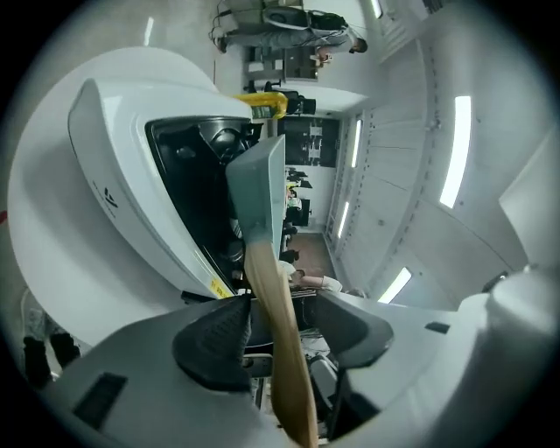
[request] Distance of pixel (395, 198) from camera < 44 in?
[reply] No
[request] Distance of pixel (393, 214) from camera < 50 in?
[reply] No
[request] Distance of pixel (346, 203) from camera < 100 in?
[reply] No
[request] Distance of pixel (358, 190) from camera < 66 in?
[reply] No
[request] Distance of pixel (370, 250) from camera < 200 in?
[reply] Yes
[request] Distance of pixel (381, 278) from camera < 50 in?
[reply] No
